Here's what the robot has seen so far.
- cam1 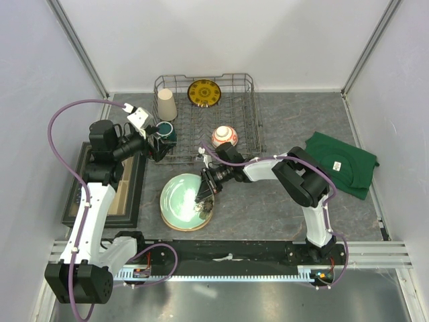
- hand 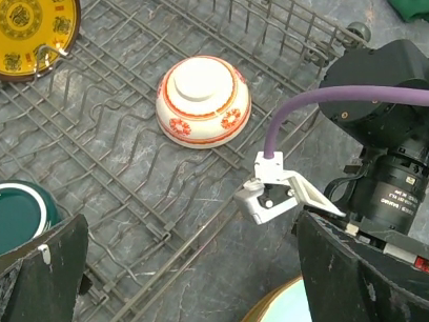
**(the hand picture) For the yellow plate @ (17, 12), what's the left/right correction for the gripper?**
0.206 meters left

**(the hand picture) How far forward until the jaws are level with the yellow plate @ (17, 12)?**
about 0.365 meters

